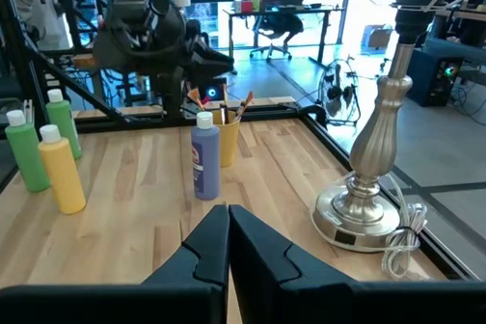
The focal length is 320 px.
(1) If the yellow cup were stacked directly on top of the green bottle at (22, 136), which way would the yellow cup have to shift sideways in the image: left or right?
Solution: Left
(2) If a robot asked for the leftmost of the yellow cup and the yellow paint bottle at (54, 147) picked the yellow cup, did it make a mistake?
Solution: Yes
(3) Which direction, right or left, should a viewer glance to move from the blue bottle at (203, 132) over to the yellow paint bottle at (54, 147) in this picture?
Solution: Left
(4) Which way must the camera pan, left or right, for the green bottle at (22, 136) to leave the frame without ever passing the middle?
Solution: Right
